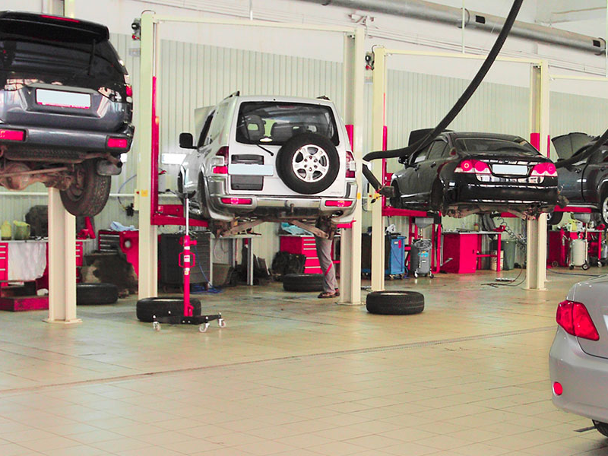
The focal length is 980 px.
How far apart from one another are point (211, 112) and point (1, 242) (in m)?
3.18

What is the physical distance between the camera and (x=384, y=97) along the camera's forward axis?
39.8 ft

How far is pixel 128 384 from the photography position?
22.3ft

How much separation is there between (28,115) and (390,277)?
9794 mm

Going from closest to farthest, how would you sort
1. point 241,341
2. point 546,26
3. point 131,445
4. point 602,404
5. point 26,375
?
1. point 602,404
2. point 131,445
3. point 26,375
4. point 241,341
5. point 546,26

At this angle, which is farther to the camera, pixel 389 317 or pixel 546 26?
pixel 546 26

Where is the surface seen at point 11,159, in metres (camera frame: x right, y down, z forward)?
(-2.22, -0.53, 7.90)

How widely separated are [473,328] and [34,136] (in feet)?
15.2

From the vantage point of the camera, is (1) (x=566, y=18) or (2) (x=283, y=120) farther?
(1) (x=566, y=18)

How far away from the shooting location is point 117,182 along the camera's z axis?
14797 mm

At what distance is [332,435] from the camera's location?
5135 mm

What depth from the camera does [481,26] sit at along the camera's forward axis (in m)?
18.1

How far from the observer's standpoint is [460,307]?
12.0 metres

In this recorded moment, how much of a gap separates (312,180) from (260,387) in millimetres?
3772

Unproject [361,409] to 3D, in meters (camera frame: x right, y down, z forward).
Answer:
(0.34, 1.08, 5.83)

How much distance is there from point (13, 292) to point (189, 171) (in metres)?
2.83

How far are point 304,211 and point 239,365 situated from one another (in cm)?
289

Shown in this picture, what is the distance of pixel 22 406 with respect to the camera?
6.03 metres

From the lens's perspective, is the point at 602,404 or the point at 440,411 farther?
the point at 440,411

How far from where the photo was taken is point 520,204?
11983 mm

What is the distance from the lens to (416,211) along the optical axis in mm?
13374

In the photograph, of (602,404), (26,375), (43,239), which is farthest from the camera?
(43,239)

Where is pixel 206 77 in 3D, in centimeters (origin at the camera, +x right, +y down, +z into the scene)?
(-148, -231, 1541)
